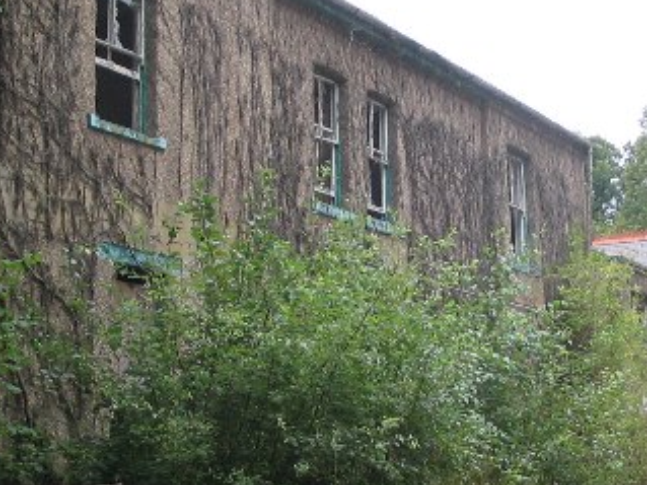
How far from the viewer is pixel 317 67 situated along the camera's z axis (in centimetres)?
1672

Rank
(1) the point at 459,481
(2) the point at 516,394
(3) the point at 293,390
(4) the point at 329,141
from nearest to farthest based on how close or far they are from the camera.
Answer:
(3) the point at 293,390, (1) the point at 459,481, (2) the point at 516,394, (4) the point at 329,141

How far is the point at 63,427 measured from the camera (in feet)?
37.8

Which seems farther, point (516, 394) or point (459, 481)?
point (516, 394)

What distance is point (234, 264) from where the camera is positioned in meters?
10.7

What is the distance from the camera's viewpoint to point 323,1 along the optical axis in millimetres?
16561

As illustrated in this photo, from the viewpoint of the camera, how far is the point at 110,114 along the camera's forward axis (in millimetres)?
13426

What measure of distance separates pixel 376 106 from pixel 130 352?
8637mm

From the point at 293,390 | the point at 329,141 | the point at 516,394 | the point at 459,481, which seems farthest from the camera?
the point at 329,141

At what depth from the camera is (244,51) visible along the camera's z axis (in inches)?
596

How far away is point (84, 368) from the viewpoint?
1051 centimetres

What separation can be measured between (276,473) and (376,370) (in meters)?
1.12

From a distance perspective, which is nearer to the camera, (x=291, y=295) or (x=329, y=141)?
(x=291, y=295)

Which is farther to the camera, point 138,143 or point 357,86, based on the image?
point 357,86

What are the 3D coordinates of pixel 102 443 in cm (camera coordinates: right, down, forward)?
(-176, 159, 1022)

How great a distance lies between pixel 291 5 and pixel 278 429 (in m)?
7.63

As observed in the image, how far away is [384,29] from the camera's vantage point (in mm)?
17793

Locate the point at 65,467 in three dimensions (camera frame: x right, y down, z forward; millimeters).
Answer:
(-2192, 1916, 10945)

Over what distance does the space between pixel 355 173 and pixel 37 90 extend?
604cm

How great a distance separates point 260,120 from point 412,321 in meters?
5.45

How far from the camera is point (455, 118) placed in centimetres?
2007

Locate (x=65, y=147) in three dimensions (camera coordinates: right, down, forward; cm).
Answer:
(-245, -91, 1228)

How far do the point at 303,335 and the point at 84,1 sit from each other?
466cm
